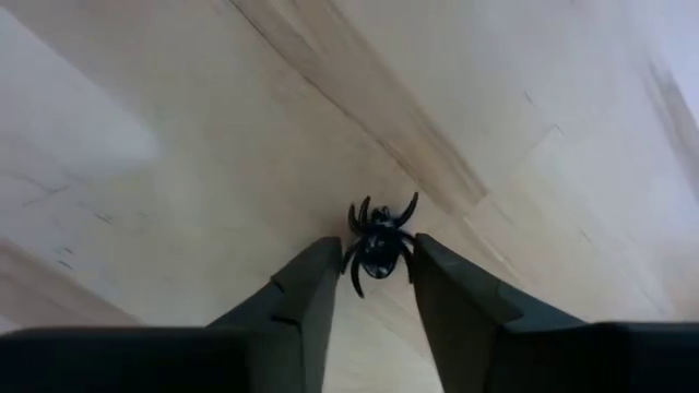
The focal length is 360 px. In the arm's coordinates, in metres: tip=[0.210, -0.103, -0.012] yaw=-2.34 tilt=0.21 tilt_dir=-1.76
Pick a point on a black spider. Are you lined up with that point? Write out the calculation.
Black spider: at (378, 246)
Spot straight below the gripper: (382, 254)
Error right in the image ≈ -0.002 m
Error up in the image ≈ 0.004 m
Image right, in the arm's axes = (cos(yaw), sin(yaw)) = (cos(-2.34), sin(-2.34)) = (-0.696, -0.718)
Image up, in the arm's axes = (-sin(yaw), cos(yaw)) = (0.718, -0.696)
Move = error right × image right + error up × image up = -0.002 × (-0.696, -0.718) + 0.004 × (0.718, -0.696) = (0.004, -0.001) m
Goal = tip + move = (0.210, -0.103) + (0.004, -0.001) = (0.214, -0.104) m
Length of the move = √(0.004² + (-0.001)²) = 0.004 m
Lined up (within 0.02 m)? 0.004 < 0.02, so yes
